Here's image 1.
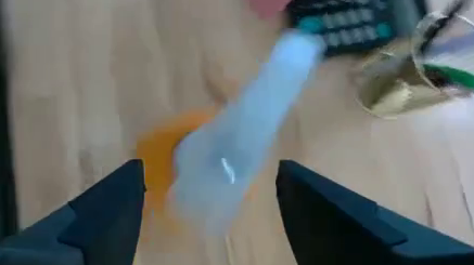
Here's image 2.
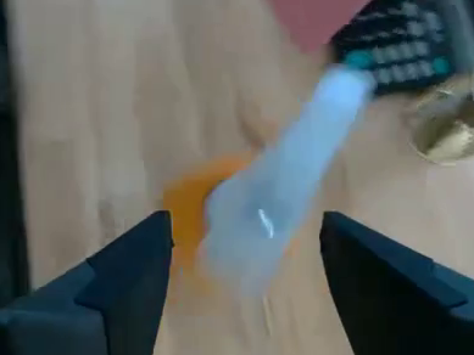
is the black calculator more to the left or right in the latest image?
Right.
